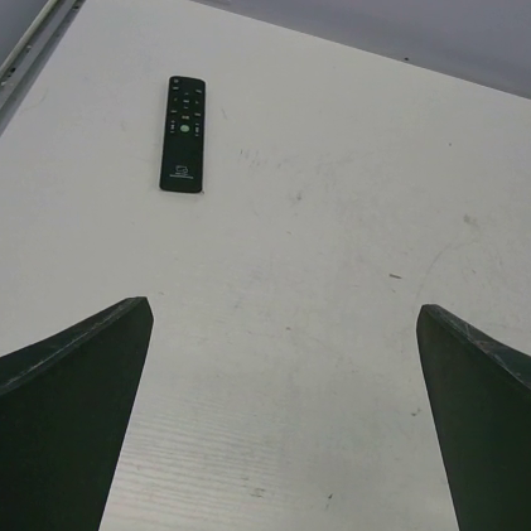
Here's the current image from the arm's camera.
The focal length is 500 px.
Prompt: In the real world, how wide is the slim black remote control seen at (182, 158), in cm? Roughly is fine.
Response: About 4 centimeters.

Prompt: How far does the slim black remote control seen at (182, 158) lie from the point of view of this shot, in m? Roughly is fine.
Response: About 0.48 meters.

